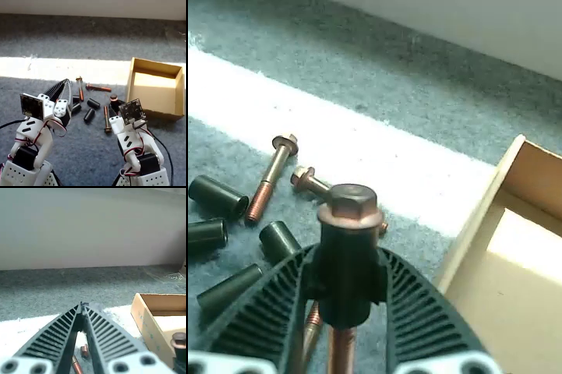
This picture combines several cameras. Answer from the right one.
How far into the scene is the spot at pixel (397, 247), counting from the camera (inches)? Roughly 9.2 in.
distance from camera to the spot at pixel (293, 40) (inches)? Roughly 14.5 in.
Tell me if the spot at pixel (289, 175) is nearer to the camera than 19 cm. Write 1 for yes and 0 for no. 0
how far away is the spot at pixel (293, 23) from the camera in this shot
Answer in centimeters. Roughly 39.0 cm.
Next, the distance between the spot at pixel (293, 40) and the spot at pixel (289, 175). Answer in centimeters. Roughly 18.5 cm.
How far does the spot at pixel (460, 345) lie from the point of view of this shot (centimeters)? Roughly 8.0 cm.
